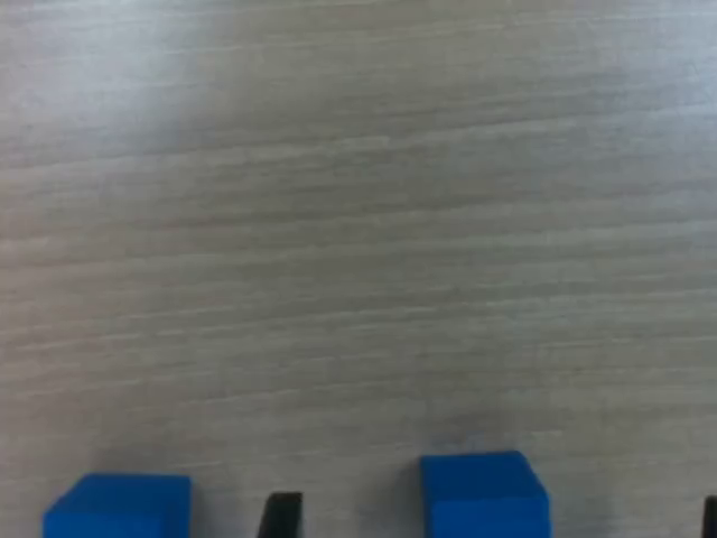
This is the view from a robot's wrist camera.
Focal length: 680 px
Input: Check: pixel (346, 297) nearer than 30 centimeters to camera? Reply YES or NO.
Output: YES
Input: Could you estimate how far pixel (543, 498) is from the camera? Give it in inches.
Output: Roughly 5.8 inches
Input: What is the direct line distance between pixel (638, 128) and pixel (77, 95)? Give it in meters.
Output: Roughly 0.132 meters
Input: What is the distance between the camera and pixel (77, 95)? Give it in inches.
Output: Roughly 6.4 inches
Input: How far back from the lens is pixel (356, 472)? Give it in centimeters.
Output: Roughly 17.3 centimeters
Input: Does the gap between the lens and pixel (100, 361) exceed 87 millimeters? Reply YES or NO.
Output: YES
